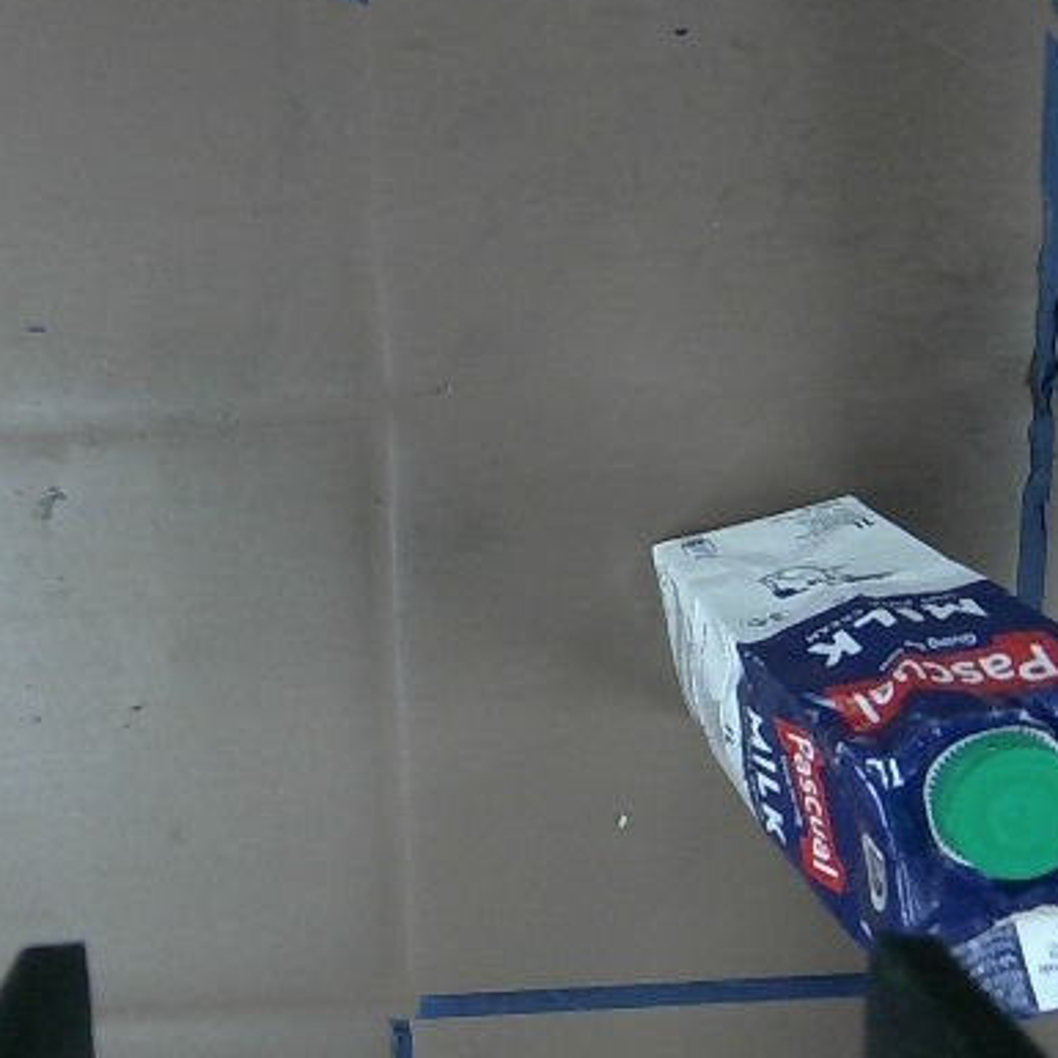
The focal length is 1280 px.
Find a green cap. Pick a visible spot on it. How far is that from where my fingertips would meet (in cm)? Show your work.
Where the fingertips would meet: at (470, 968), depth ≈ 16.0 cm
Green cap: at (1015, 809), depth ≈ 27.7 cm
Forward = object depth − fingertip depth = 27.7 − 16.0 = 11.7 cm
Right of the fingertips ≈ 12.7 cm
Down from the fingertips ≈ 0.8 cm
Straight-line distance = √(forward² + right² + down²) = √(11.7² + 12.7² + 0.8²) = 17.3 cm
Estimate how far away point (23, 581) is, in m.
0.46
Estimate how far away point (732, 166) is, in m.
0.44
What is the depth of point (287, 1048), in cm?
50.3
